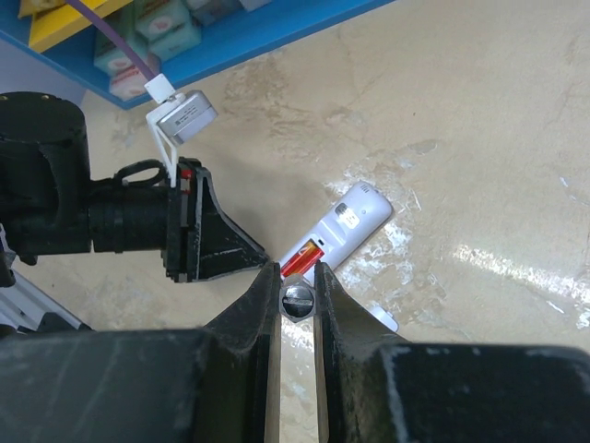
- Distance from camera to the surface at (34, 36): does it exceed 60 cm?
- No.
